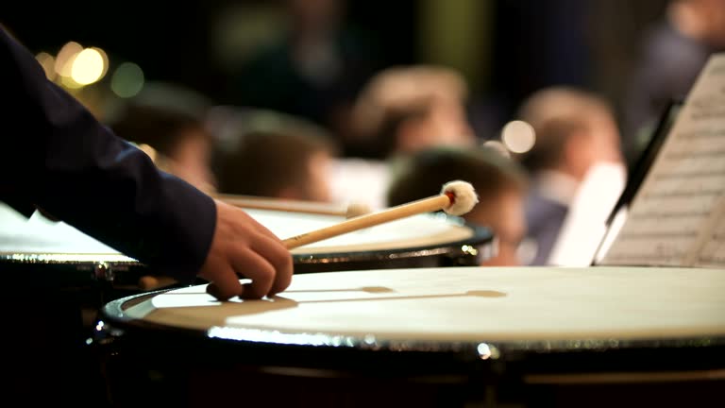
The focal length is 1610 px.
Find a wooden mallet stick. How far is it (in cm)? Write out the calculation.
Position in the image: (445, 200)
Endpoints: (139, 285), (473, 192)
Size in the image = √((473 - 139)² + (285 - 192)²) = 347 px
True size ≈ 34.0 cm
Distance = focal length × true size / size in the image = 1610 × 34.0 / 347 = 157.8 cm
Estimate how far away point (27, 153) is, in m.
1.40
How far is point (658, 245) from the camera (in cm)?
172.6
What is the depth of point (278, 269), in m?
1.44
